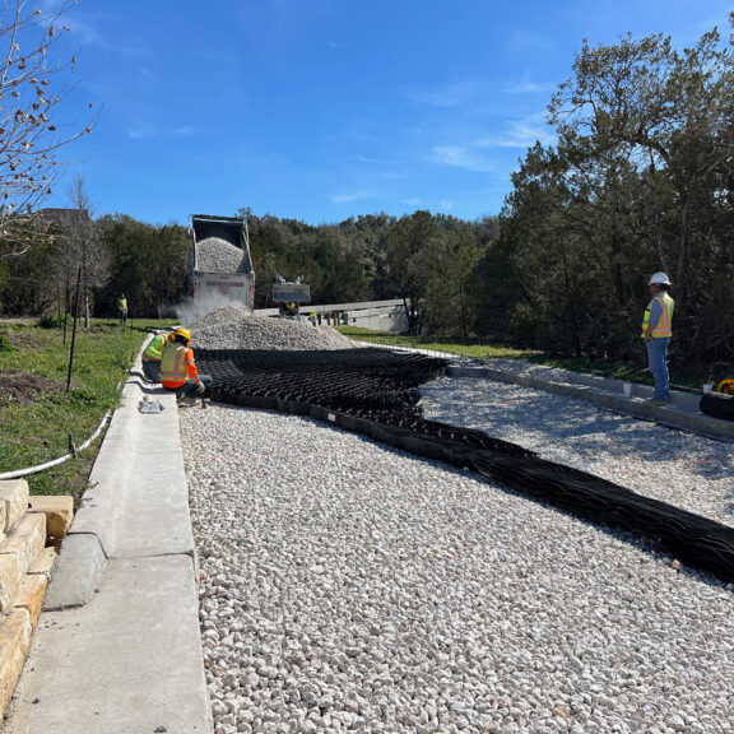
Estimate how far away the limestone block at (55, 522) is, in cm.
331.2
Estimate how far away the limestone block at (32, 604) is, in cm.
264.6
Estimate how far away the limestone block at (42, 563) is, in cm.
297.9
